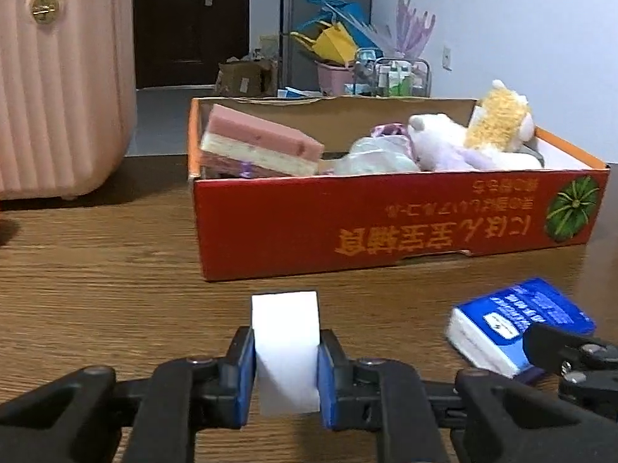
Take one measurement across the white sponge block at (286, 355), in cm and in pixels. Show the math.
True span ≈ 3.9 cm
Endpoints: (282, 292), (291, 415)
Span in the image = √((291 − 282)² + (415 − 292)²) = 123 px
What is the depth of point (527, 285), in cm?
25.4
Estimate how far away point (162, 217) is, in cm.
38.3
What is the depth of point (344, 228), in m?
0.297
